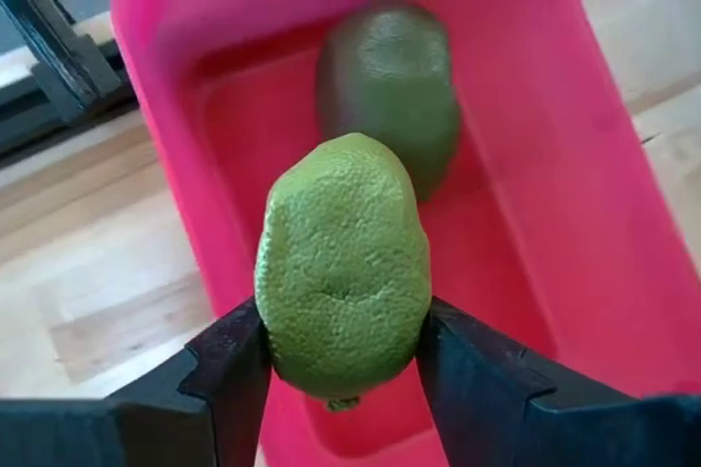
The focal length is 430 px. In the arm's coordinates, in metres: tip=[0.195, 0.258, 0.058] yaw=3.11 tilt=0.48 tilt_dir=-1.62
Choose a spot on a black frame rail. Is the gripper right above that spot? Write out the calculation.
Black frame rail: at (69, 60)
Spot straight below the gripper: (347, 315)
Error right in the image: about -0.100 m
Error up in the image: about 0.093 m
Image right, in the arm's axes = (cos(yaw), sin(yaw)) = (cos(3.11), sin(3.11)) = (-1.000, 0.032)
Image up, in the arm's axes = (-sin(yaw), cos(yaw)) = (-0.032, -1.000)
Move = error right * image right + error up * image up = -0.100 * (-1.000, 0.032) + 0.093 * (-0.032, -1.000) = (0.097, -0.096) m
Goal = tip + move = (0.195, 0.258) + (0.097, -0.096) = (0.292, 0.162) m
Length of the move = sqrt(0.097^2 + (-0.096)^2) = 0.136 m
Lined up (within 0.02 m)? 0.136 >= 0.02, so no
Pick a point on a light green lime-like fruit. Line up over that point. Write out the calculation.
Light green lime-like fruit: at (343, 264)
Spot straight below the gripper: (347, 315)
Error right in the image: about -0.003 m
Error up in the image: about 0.012 m
Image right, in the arm's axes = (cos(yaw), sin(yaw)) = (cos(3.11), sin(3.11)) = (-1.000, 0.032)
Image up, in the arm's axes = (-sin(yaw), cos(yaw)) = (-0.032, -1.000)
Move = error right * image right + error up * image up = -0.003 * (-1.000, 0.032) + 0.012 * (-0.032, -1.000) = (0.003, -0.012) m
Goal = tip + move = (0.195, 0.258) + (0.003, -0.012) = (0.198, 0.246) m
Length of the move = sqrt(0.003^2 + (-0.012)^2) = 0.012 m
Lined up to begin with (within 0.02 m)? 0.012 < 0.02, so yes
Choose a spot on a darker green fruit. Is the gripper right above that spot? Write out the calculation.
Darker green fruit: at (392, 91)
Spot straight below the gripper: (347, 315)
Error right in the image: about 0.017 m
Error up in the image: about 0.071 m
Image right, in the arm's axes = (cos(yaw), sin(yaw)) = (cos(3.11), sin(3.11)) = (-1.000, 0.032)
Image up, in the arm's axes = (-sin(yaw), cos(yaw)) = (-0.032, -1.000)
Move = error right * image right + error up * image up = 0.017 * (-1.000, 0.032) + 0.071 * (-0.032, -1.000) = (-0.019, -0.070) m
Goal = tip + move = (0.195, 0.258) + (-0.019, -0.070) = (0.176, 0.188) m
Length of the move = sqrt((-0.019)^2 + (-0.070)^2) = 0.073 m
Lined up (within 0.02 m)? 0.073 >= 0.02, so no
